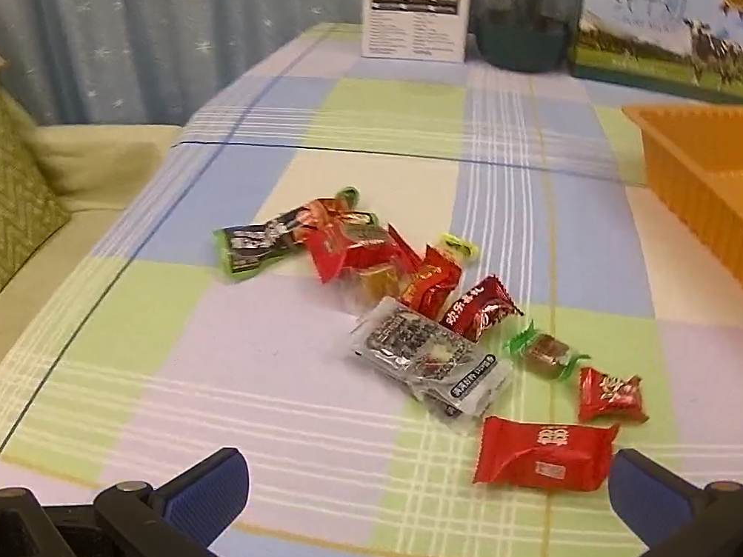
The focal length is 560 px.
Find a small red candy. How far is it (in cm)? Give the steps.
Location: (519, 453)
Opposite edges: (543, 488), (548, 424)
Span in pixels = √((548 − 543)² + (488 − 424)²) = 64 px
True span ≈ 3.0 cm
Distance from the camera = focal length × true span ÷ span in pixels = 560 × 3.0 ÷ 64 = 26.2 cm
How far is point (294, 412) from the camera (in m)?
0.282
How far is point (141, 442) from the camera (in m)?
0.260
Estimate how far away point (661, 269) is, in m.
0.382
